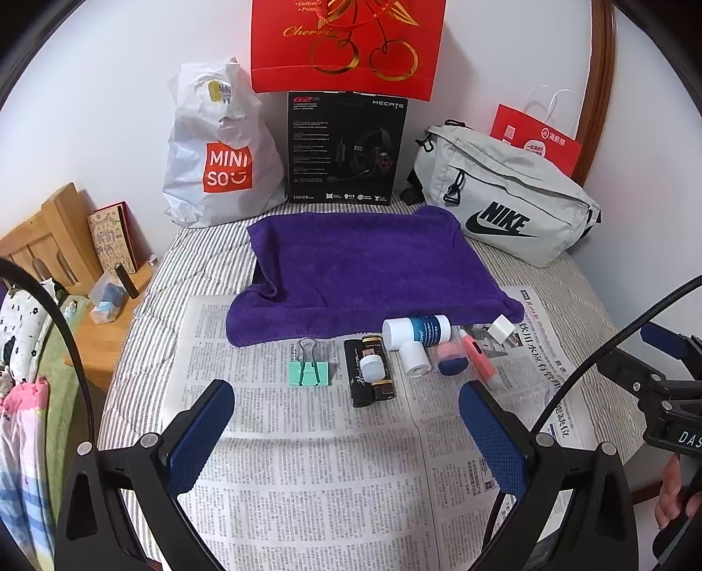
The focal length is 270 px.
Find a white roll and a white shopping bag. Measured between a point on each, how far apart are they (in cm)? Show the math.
White roll: at (415, 358), depth ≈ 27.6 cm
White shopping bag: at (220, 149), depth ≈ 34.5 cm
Gap in the image plane ≈ 41.0 cm
Depth gap = 34.5 - 27.6 = 6.9 cm
Distance = sqrt(gap in the image plane^2 + depth gap^2) = sqrt(41.0^2 + 6.9^2) = 41.6 cm
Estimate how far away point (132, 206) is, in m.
0.541
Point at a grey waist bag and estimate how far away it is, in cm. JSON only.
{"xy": [505, 198], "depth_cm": 40.2}
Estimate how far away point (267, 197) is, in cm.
46.8
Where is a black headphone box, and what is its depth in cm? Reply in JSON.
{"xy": [347, 149], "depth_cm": 44.1}
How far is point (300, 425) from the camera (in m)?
0.244
